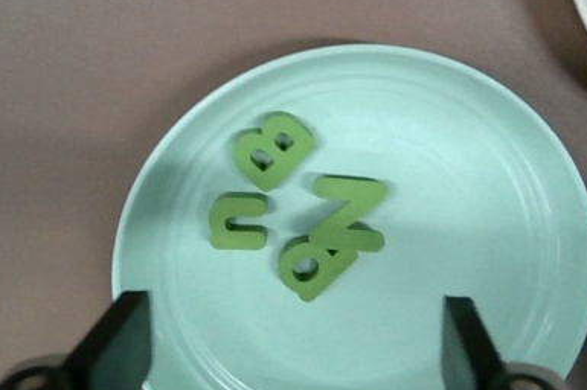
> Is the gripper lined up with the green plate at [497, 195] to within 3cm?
no
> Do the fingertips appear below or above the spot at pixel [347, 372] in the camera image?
above
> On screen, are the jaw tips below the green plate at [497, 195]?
yes
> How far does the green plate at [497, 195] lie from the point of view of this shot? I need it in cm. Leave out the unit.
25.5
